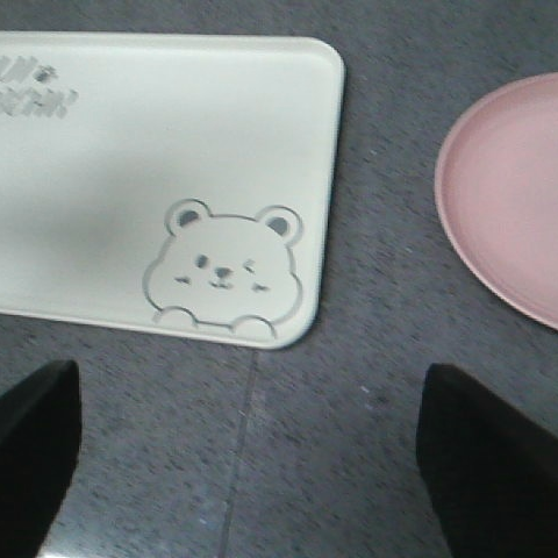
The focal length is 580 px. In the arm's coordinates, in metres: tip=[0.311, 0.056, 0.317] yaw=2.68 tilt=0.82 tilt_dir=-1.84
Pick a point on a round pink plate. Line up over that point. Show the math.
Round pink plate: pixel (530, 186)
Where the gripper would land: (329, 486)
Gap right in the image ≈ 0.149 m
Gap up in the image ≈ 0.197 m
Image right, in the arm's axes = (cos(yaw), sin(yaw)) = (cos(2.68), sin(2.68)) = (-0.895, 0.445)
Image up, in the arm's axes = (-sin(yaw), cos(yaw)) = (-0.445, -0.895)
Move = gap right · image right + gap up · image up = 0.149 · (-0.895, 0.445) + 0.197 · (-0.445, -0.895) = (-0.221, -0.110) m
New position = tip + move = (0.311, 0.056) + (-0.221, -0.110) = (0.090, -0.054) m
Length of the move = √((-0.221)² + (-0.110)²) = 0.247 m
Lined up before moving (within 0.02 m)? 0.247 ≥ 0.02, so no
